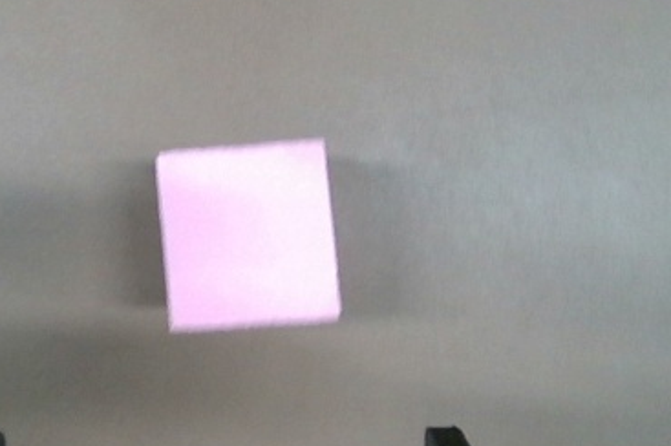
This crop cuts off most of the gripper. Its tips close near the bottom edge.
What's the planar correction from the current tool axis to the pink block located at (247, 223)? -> 0.005 meters right, then 0.034 meters up.
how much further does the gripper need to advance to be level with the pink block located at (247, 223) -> Approximately 0.095 meters.
